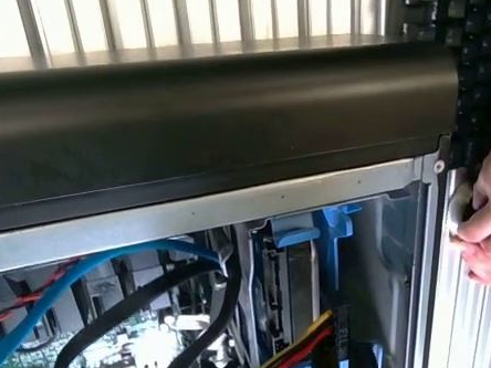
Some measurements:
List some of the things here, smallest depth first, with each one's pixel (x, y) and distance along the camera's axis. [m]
- blue plastic latch: [290, 230]; 0.161 m
- blue plastic latch: [334, 223]; 0.192 m

